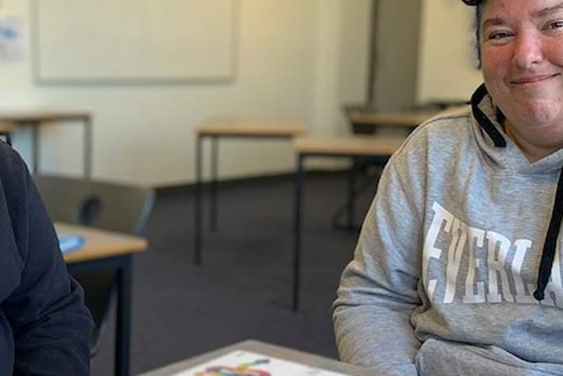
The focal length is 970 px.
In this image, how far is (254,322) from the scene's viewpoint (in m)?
4.20

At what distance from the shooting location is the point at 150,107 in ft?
24.8

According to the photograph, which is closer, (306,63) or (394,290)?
(394,290)

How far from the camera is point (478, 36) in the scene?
1.56m

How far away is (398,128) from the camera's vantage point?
6386 millimetres

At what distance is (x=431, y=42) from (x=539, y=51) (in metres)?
6.00

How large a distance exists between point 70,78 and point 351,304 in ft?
18.0

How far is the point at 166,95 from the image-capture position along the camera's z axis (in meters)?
7.67

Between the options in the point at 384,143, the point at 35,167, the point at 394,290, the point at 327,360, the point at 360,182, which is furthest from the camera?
the point at 360,182

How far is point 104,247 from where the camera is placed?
211cm

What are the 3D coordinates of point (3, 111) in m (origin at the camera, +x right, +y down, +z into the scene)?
(-1.78, -0.49, 6.13)

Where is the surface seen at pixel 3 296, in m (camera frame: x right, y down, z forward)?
(-0.40, 0.15, 1.35)

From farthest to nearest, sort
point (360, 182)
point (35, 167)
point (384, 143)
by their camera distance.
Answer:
point (360, 182) → point (35, 167) → point (384, 143)

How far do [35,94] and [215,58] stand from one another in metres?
1.89

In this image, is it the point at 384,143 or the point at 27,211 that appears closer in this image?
the point at 27,211

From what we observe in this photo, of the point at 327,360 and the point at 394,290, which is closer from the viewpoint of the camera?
the point at 327,360

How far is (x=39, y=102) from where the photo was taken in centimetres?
662

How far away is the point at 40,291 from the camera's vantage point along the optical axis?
57.3 inches

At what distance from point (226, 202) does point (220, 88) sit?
1059 mm

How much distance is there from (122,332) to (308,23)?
23.3 feet

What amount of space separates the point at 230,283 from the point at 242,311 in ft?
1.83

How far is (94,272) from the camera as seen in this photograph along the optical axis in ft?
7.12

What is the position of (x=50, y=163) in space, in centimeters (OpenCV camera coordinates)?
(-163, -18, 675)
